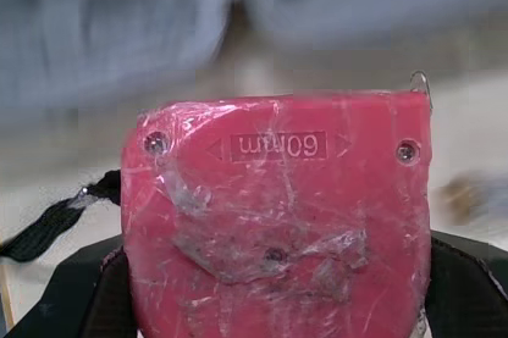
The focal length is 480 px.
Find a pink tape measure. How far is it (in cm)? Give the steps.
Position in the image: (276, 217)
Endpoints: (129, 257), (429, 243)
Size in the image = sqrt((429 - 129)**2 + (257 - 243)**2) = 300 px
Real size ~ 5.4 cm
Depth = focal length * real size / size in the image = 480 * 5.4 / 300 = 8.6 cm
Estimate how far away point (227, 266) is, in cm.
8.5
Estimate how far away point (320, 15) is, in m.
0.128
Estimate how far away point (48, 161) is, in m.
0.132
